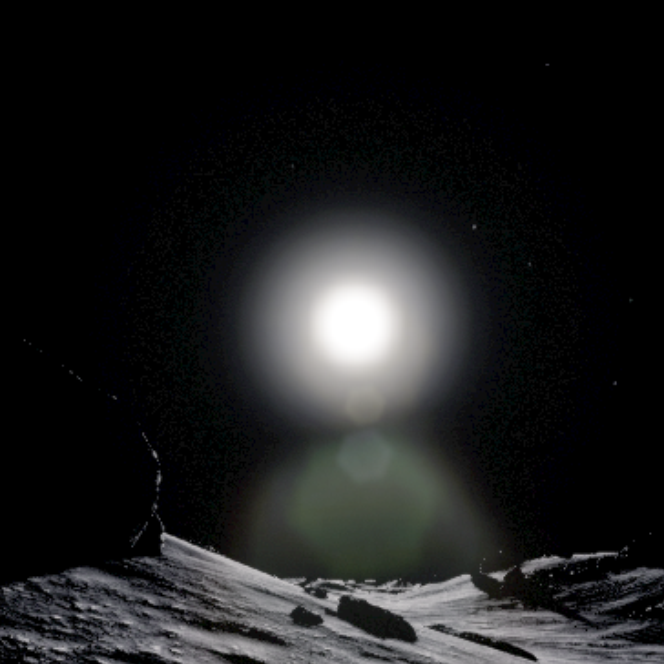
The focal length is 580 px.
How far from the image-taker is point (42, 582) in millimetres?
5214

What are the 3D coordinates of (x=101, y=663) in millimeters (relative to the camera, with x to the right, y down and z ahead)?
(-1495, 2194, 3545)

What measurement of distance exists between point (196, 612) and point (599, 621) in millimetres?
39749

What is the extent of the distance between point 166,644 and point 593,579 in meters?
56.0

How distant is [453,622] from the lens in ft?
124

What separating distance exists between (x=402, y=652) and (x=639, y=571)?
5164cm

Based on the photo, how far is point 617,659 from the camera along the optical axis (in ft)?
80.9

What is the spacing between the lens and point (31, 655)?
342cm

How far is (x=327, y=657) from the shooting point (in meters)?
5.10

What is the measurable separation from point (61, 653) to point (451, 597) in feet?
202

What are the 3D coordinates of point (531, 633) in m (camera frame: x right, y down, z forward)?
(12.52, 19.27, 33.04)

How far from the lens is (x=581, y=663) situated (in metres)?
22.5

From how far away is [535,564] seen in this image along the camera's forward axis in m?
64.0

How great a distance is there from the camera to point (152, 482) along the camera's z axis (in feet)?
25.1

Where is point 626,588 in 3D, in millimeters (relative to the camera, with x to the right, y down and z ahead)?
(23910, 21263, 42981)

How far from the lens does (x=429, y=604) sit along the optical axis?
2081 inches

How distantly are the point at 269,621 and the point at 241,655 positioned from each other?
1.74 m
